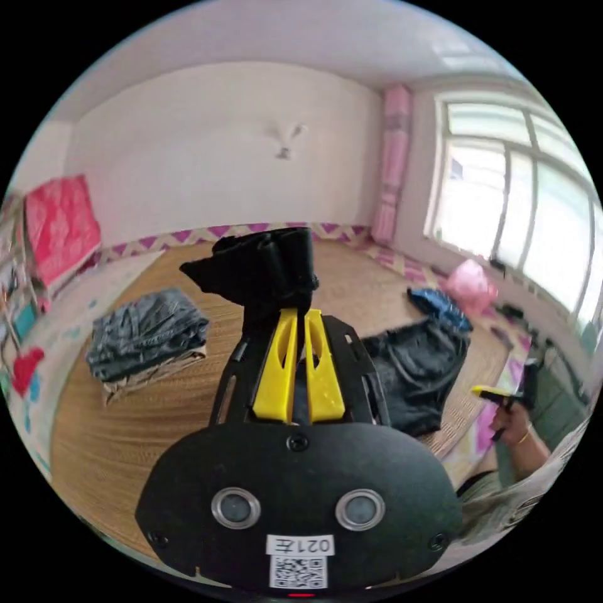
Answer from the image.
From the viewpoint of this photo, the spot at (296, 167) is 1.5 meters away.
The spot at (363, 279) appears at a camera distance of 1.0 meters.
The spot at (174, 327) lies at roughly 0.4 meters from the camera.
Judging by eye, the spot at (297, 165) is 1.5 meters from the camera.
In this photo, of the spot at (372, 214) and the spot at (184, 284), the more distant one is the spot at (372, 214).
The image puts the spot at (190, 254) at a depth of 1.3 meters.
